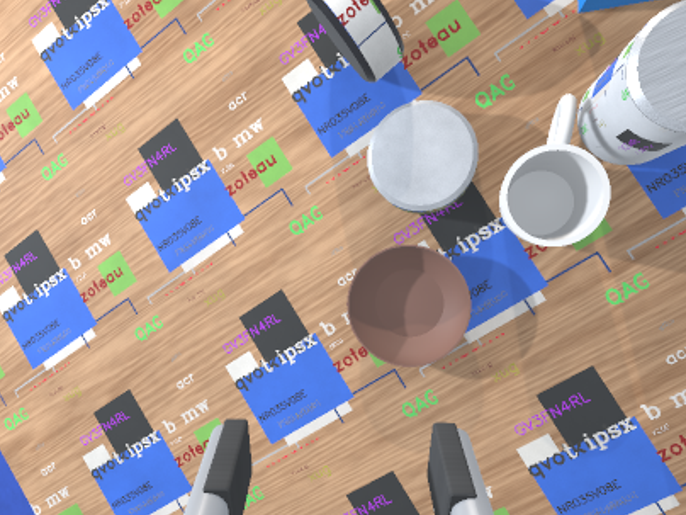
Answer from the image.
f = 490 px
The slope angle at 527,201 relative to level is 0°.
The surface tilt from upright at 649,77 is 90°.
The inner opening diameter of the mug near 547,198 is 6.2 cm.
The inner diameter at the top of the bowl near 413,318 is 9.6 cm.
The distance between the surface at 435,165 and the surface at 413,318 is 12.7 cm.
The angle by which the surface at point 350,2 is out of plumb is 81°.
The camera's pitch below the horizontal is 79°.
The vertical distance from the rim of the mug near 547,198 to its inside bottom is 5.2 cm.
